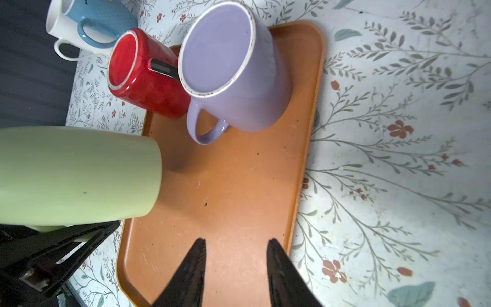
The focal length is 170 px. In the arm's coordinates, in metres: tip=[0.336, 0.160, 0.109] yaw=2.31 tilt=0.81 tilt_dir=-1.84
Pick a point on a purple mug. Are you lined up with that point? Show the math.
Purple mug: pixel (234, 75)
Spot straight below the gripper: (280, 218)
Offset right in the picture ≈ -0.003 m
Offset up in the picture ≈ 0.103 m
Picture right, in the arm's axes = (cos(yaw), sin(yaw)) = (cos(2.31), sin(2.31)) = (-0.674, 0.739)
Picture up, in the arm's axes = (-sin(yaw), cos(yaw)) = (-0.739, -0.674)
Move = offset right × picture right + offset up × picture up = -0.003 × (-0.674, 0.739) + 0.103 × (-0.739, -0.674) = (-0.074, -0.072) m
Goal = tip + move = (0.336, 0.160) + (-0.074, -0.072) = (0.262, 0.088) m
Distance to move = √((-0.074)² + (-0.072)²) = 0.103 m
Lined up (within 0.02 m)? 0.103 ≥ 0.02, so no
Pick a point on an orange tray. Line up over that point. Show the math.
Orange tray: pixel (229, 197)
Spot straight below the gripper: (280, 218)
Offset right in the picture ≈ -0.062 m
Offset up in the picture ≈ 0.018 m
Picture right, in the arm's axes = (cos(yaw), sin(yaw)) = (cos(2.31), sin(2.31)) = (-0.674, 0.739)
Picture up, in the arm's axes = (-sin(yaw), cos(yaw)) = (-0.739, -0.674)
Move = offset right × picture right + offset up × picture up = -0.062 × (-0.674, 0.739) + 0.018 × (-0.739, -0.674) = (0.028, -0.058) m
Goal = tip + move = (0.336, 0.160) + (0.028, -0.058) = (0.364, 0.102) m
Distance to move = √(0.028² + (-0.058)²) = 0.064 m
Lined up to begin with (within 0.02 m)? 0.064 ≥ 0.02, so no
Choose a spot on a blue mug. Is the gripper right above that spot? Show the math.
Blue mug: pixel (104, 16)
Spot straight below the gripper: (280, 218)
Offset right in the picture ≈ -0.289 m
Offset up in the picture ≈ 0.321 m
Picture right, in the arm's axes = (cos(yaw), sin(yaw)) = (cos(2.31), sin(2.31)) = (-0.674, 0.739)
Picture up, in the arm's axes = (-sin(yaw), cos(yaw)) = (-0.739, -0.674)
Move = offset right × picture right + offset up × picture up = -0.289 × (-0.674, 0.739) + 0.321 × (-0.739, -0.674) = (-0.042, -0.430) m
Goal = tip + move = (0.336, 0.160) + (-0.042, -0.430) = (0.294, -0.270) m
Distance to move = √((-0.042)² + (-0.430)²) = 0.432 m
Lined up (within 0.02 m)? 0.432 ≥ 0.02, so no
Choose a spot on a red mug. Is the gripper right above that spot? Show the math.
Red mug: pixel (144, 81)
Spot straight below the gripper: (280, 218)
Offset right in the picture ≈ -0.130 m
Offset up in the picture ≈ 0.143 m
Picture right, in the arm's axes = (cos(yaw), sin(yaw)) = (cos(2.31), sin(2.31)) = (-0.674, 0.739)
Picture up, in the arm's axes = (-sin(yaw), cos(yaw)) = (-0.739, -0.674)
Move = offset right × picture right + offset up × picture up = -0.130 × (-0.674, 0.739) + 0.143 × (-0.739, -0.674) = (-0.018, -0.192) m
Goal = tip + move = (0.336, 0.160) + (-0.018, -0.192) = (0.318, -0.032) m
Distance to move = √((-0.018)² + (-0.192)²) = 0.193 m
Lined up (within 0.02 m)? 0.193 ≥ 0.02, so no
